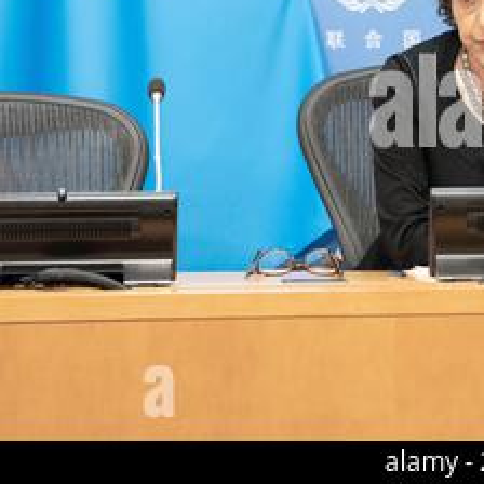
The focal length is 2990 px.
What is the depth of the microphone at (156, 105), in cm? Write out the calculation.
Edges: (157, 76), (156, 191)
True span across the view ~ 19.5 cm
Span in pixels = sqrt((157 - 156)**2 + (191 - 76)**2) = 115 px
Depth = focal length * true span / span in pixels = 2990 * 19.5 / 115 = 507.0 cm
